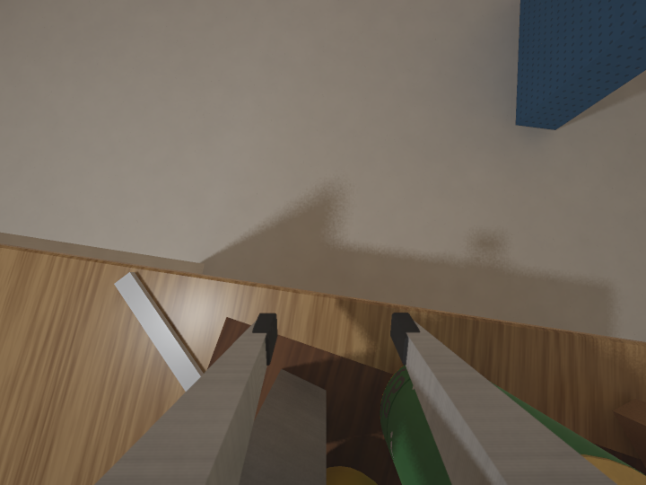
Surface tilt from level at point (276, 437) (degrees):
90
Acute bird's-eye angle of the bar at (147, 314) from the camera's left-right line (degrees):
51
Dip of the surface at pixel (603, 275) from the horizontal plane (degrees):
0
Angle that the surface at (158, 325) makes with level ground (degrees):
1
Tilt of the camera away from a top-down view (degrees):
9
